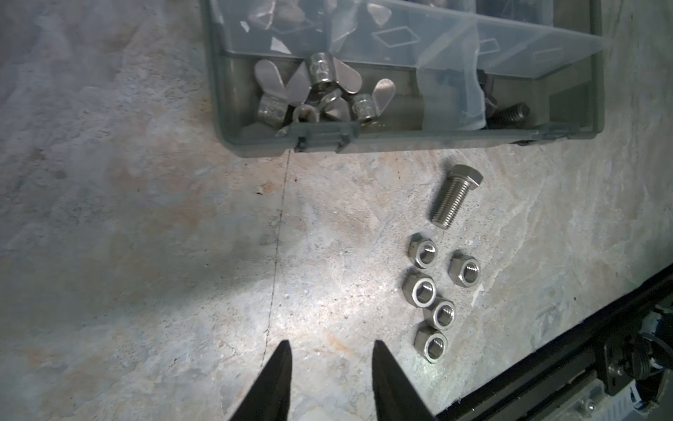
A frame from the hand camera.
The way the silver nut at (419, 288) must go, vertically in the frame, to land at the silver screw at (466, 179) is up.
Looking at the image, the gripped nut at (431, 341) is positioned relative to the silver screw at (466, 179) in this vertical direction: down.
